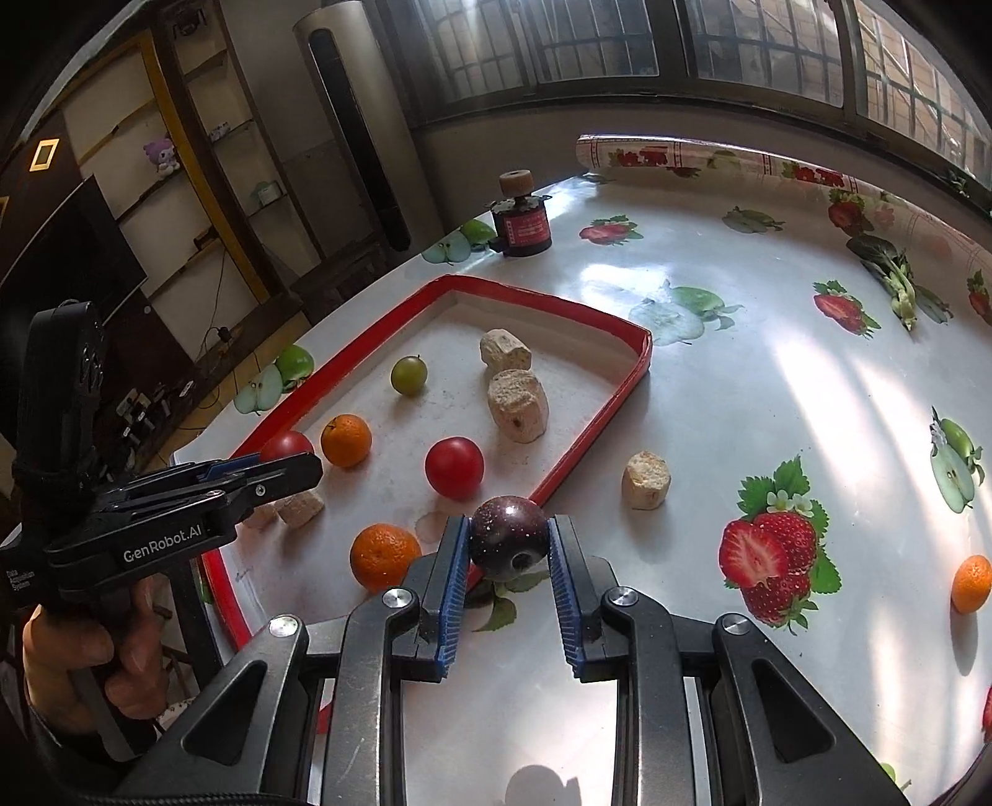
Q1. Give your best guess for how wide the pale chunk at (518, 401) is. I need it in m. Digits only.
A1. 0.032

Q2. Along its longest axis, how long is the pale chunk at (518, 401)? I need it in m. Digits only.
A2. 0.045

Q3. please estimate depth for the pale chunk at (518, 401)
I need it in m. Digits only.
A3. 0.208

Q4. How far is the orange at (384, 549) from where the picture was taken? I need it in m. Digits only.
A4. 0.165

